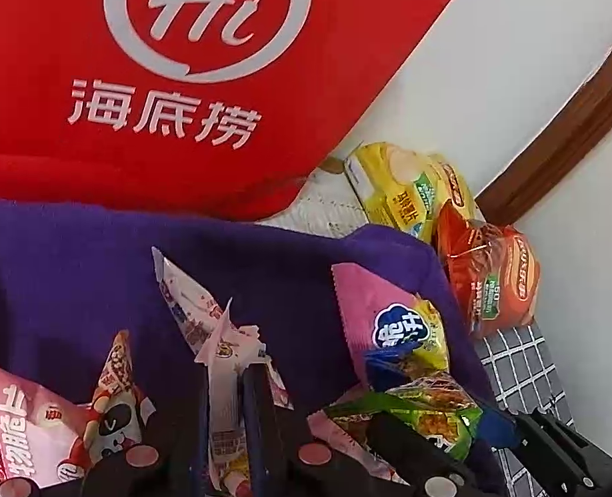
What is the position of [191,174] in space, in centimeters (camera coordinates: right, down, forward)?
(-6.4, -4.3, 22.3)

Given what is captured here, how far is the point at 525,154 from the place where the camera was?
0.58 meters

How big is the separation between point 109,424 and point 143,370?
70 mm

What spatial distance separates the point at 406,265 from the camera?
12.41 inches

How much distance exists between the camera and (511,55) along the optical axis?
395 millimetres

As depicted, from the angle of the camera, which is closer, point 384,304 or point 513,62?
point 384,304

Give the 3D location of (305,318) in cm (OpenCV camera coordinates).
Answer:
(0.0, 4.4, 26.1)

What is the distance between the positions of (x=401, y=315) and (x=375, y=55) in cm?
14.9

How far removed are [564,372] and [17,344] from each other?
70.2 centimetres

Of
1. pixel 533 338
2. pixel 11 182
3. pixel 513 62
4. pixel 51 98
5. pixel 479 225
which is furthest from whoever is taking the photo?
pixel 533 338

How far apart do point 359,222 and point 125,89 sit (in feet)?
0.84

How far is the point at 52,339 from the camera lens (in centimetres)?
17.2

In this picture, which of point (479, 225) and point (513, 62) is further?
point (513, 62)

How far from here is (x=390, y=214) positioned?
0.36 metres

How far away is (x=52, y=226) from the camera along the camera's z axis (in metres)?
0.18

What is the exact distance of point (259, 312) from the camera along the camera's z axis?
0.815 feet

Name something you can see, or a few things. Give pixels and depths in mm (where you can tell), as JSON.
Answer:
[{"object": "green pack", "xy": [425, 408], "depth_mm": 162}, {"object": "purple tray", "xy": [70, 275], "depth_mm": 185}, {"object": "red paper bag", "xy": [205, 22], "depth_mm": 147}, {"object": "pale pink-and-white snack packet", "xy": [231, 354]}]

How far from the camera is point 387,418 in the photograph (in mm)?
162
